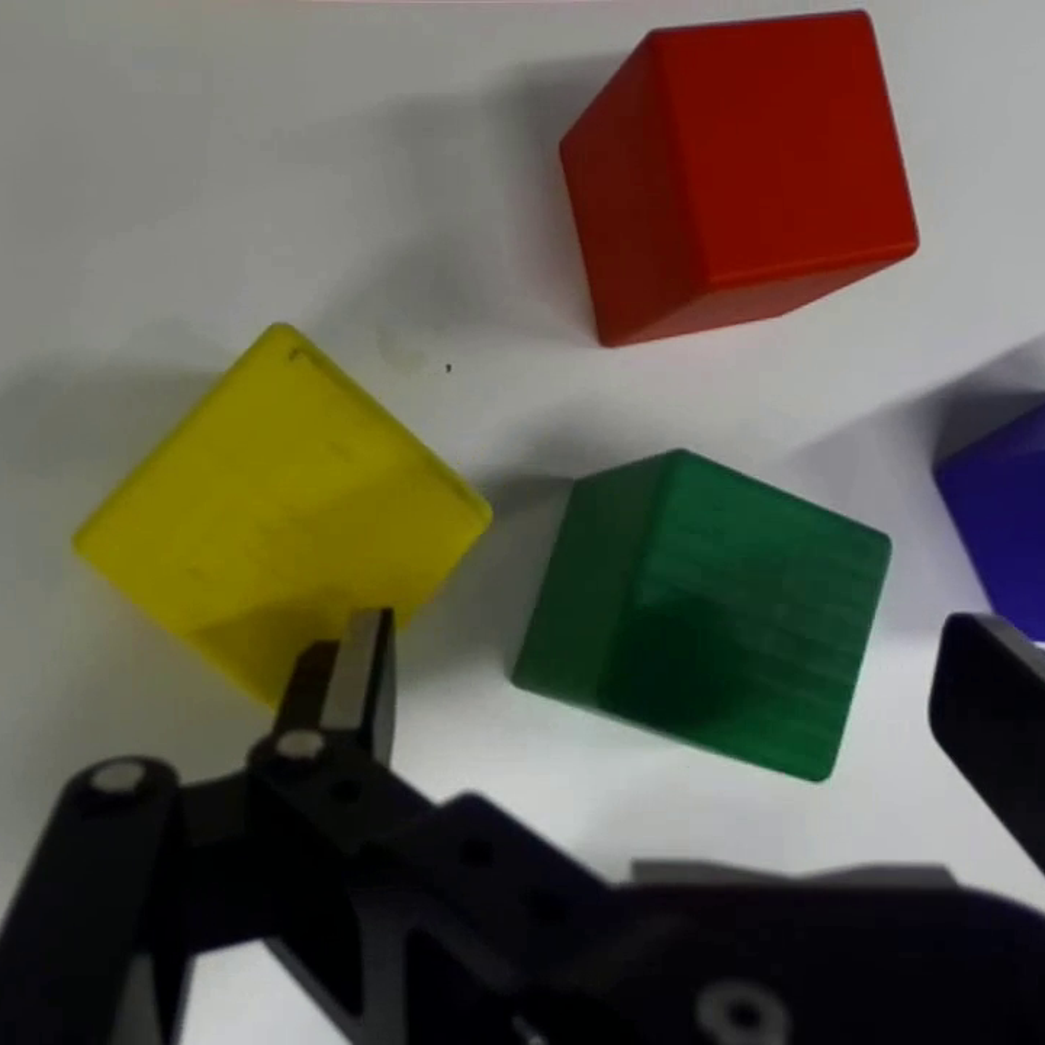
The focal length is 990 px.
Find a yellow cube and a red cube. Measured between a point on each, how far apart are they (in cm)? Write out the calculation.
Yellow cube: pixel (289, 517), depth: about 15.9 cm
Red cube: pixel (735, 171), depth: about 18.4 cm
Offset across the image: about 10.1 cm
Depth offset = 18.4 - 15.9 = 2.5 cm
Distance = sqrt(offset across the image^2 + depth offset^2) = sqrt(10.1^2 + 2.5^2) = 10.4 cm
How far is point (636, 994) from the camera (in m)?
0.070
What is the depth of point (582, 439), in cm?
22.7
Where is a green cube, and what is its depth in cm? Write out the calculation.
Location: (709, 597)
Opposite edges: (668, 734), (751, 477)
Size in the image = sqrt((751 - 668)^2 + (734 - 477)^2) = 270 px
Actual size: about 4.9 cm
Distance from the camera = focal length * actual size / size in the image = 990 * 4.9 / 270 = 18.0 cm
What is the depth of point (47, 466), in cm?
19.7
